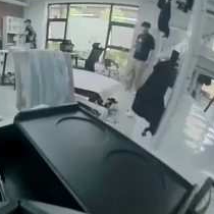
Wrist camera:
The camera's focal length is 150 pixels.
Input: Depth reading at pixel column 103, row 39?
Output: 5.50 metres, roughly.
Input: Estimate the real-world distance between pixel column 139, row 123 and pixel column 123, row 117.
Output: Estimated: 2.10 metres.
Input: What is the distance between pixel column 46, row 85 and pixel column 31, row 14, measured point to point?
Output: Close to 5.89 metres.
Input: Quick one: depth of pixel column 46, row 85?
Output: It's roughly 0.99 metres from the lens.
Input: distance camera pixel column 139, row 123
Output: The camera is 0.63 metres from pixel column 139, row 123.
